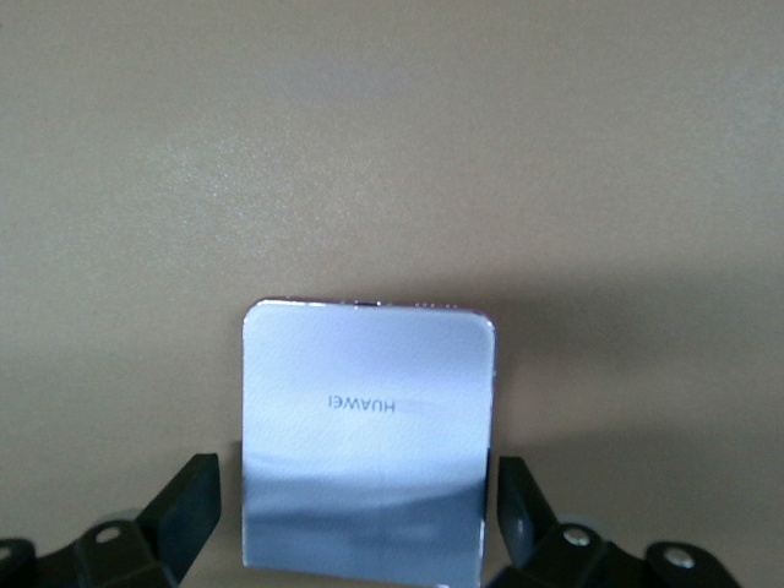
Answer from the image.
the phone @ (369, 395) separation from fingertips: 3.8 centimeters
